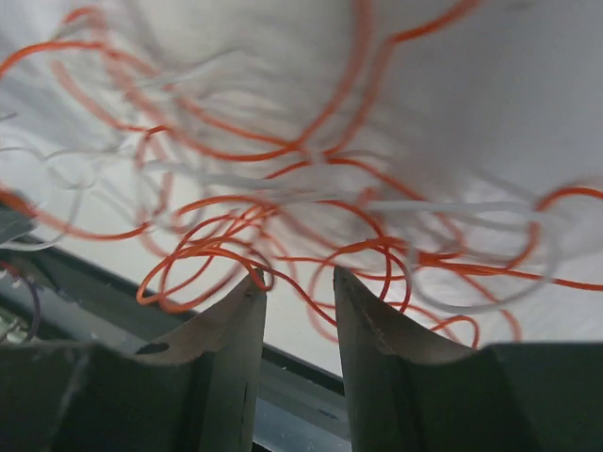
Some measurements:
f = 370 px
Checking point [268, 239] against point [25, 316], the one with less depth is point [268, 239].
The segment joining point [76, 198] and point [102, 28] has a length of 0.146 m.
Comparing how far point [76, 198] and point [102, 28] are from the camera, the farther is point [76, 198].
